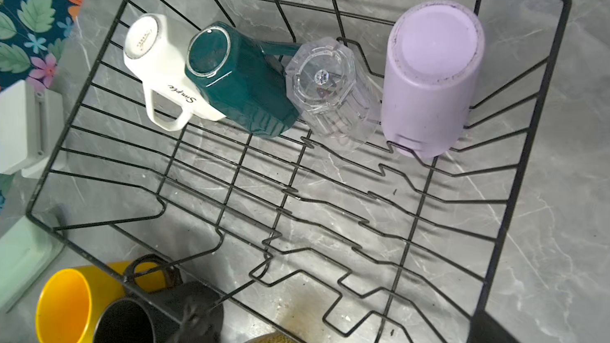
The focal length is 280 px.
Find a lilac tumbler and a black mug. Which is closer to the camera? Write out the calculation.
Lilac tumbler: at (435, 45), depth ~ 17.6 cm
Black mug: at (133, 328), depth ~ 30.7 cm
Depths: 17.6 < 30.7
Closer: lilac tumbler
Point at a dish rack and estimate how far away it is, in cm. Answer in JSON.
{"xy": [438, 254], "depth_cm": 28.9}
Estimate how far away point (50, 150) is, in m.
0.46
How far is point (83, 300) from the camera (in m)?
0.33
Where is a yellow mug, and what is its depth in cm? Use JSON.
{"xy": [75, 299], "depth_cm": 32.4}
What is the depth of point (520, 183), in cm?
18.7
